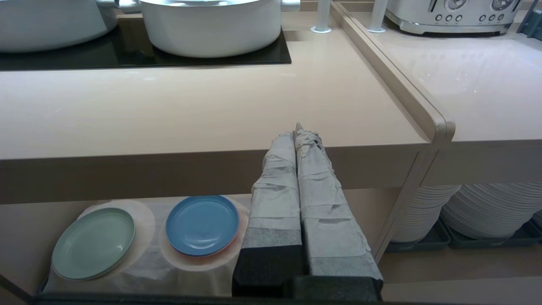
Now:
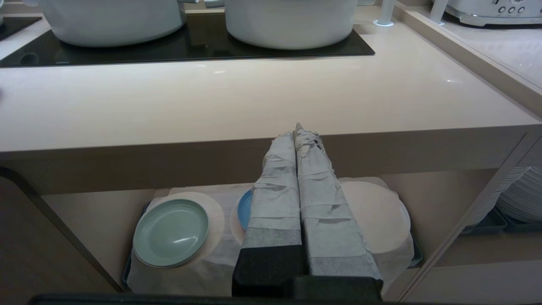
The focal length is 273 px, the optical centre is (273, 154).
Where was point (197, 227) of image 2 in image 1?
[123, 238]
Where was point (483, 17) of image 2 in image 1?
[423, 25]
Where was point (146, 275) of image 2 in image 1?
[62, 288]
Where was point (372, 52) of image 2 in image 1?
[289, 61]
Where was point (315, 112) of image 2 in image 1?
[190, 127]
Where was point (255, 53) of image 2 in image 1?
[169, 60]
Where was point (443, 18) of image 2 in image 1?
[384, 25]
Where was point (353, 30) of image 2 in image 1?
[281, 37]
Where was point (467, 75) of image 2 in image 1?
[378, 87]
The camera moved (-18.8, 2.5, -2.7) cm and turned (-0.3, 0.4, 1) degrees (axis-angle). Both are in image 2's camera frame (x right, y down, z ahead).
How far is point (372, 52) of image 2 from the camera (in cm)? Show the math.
In image 1: (289, 61)
Lens distortion: small
Corrected for the turn = (289, 61) rotated by (0.3, -0.4, -1) degrees = (285, 59)
Parallax in x = 285 - 372 = -87 px
Pixels from centre = 285 - 273 = 12 px
Depth = (focal length · move right - pixels from centre · move ahead) / parallax = (273 · (-18.8) - 12 · (-2.7)) / (-87) = (-5132.4 - (-32.4)) / (-87) = -5100 / (-87) = 58.6 cm
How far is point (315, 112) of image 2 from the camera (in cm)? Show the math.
In image 1: (190, 127)
Lens distortion: small
Corrected for the turn = (190, 127) rotated by (0.3, -0.4, -1) degrees = (187, 127)
Parallax in x = 187 - 315 = -128 px
Pixels from centre = 187 - 273 = -86 px
Depth = (focal length · move right - pixels from centre · move ahead) / parallax = (273 · (-18.8) - (-86) · (-2.7)) / (-128) = (-5132.4 - 232.2) / (-128) = -5364.6 / (-128) = 41.9 cm
